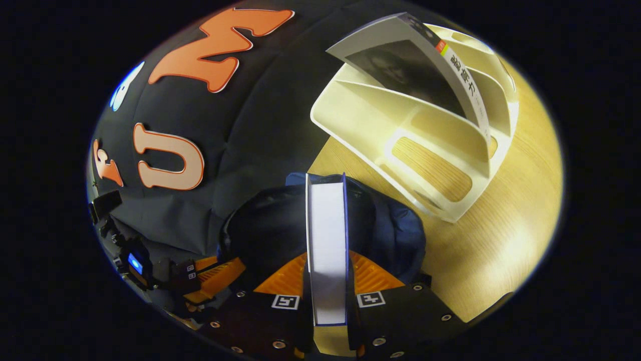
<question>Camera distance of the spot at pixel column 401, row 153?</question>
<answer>About 285 mm.</answer>
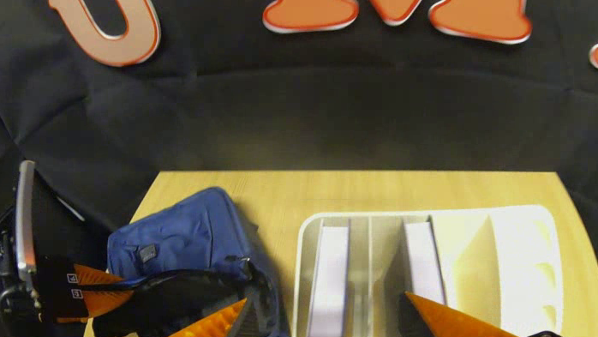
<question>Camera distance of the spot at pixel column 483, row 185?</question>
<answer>About 541 mm.</answer>
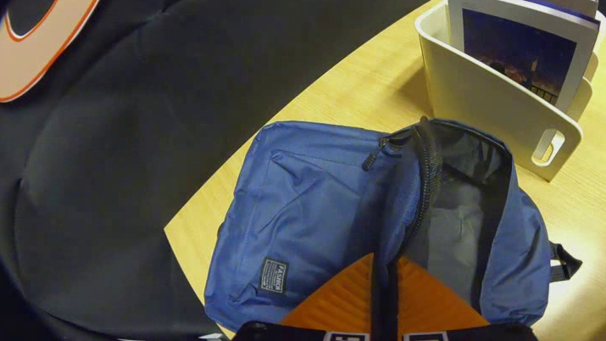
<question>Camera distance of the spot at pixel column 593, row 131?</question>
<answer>About 245 mm.</answer>
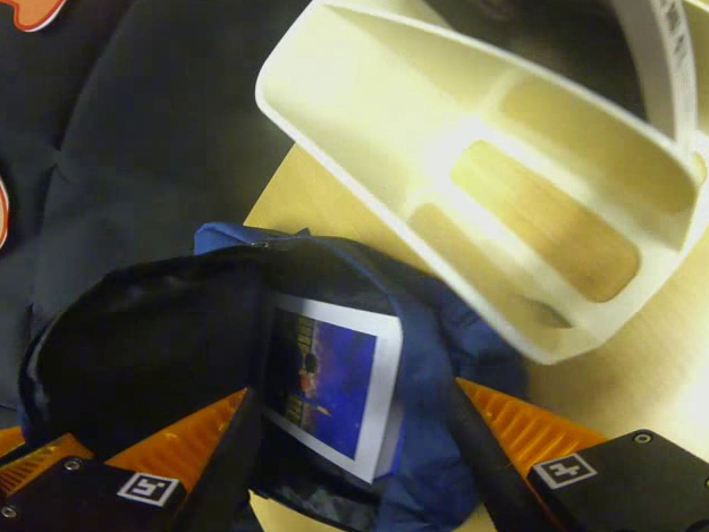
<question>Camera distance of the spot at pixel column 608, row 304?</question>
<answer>About 202 mm.</answer>
